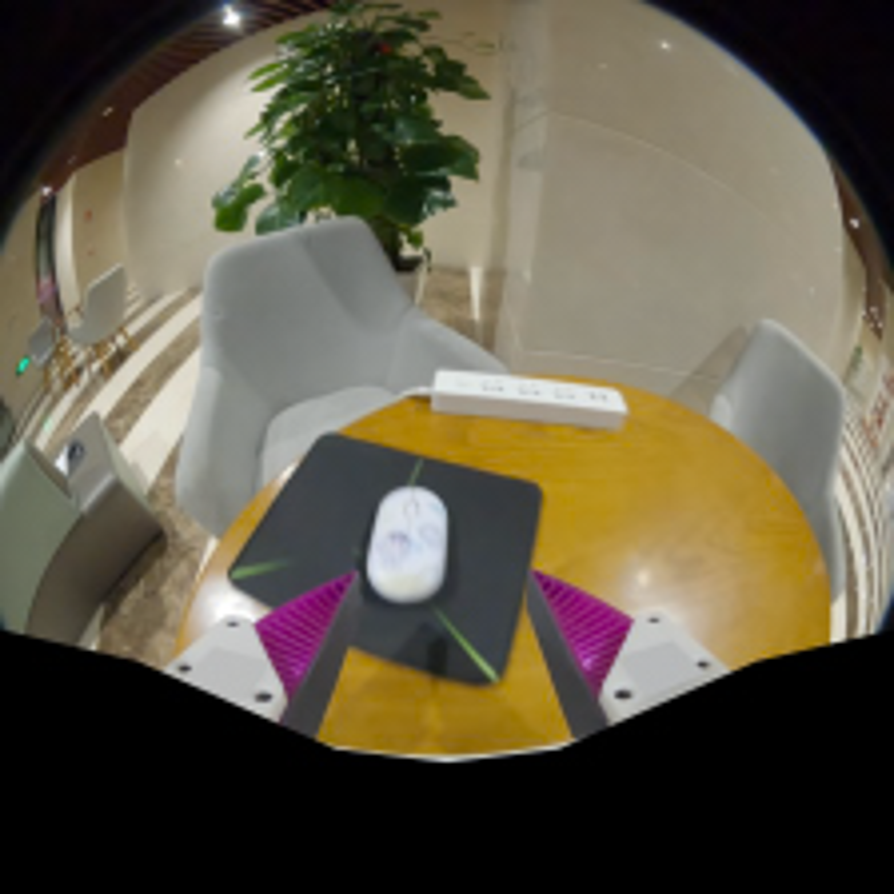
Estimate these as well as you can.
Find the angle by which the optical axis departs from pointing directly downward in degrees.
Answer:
43
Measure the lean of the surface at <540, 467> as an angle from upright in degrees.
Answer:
90
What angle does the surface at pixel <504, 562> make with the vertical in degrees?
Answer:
89
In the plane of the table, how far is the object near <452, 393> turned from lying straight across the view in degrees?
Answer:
6
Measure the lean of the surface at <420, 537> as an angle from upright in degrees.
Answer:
84
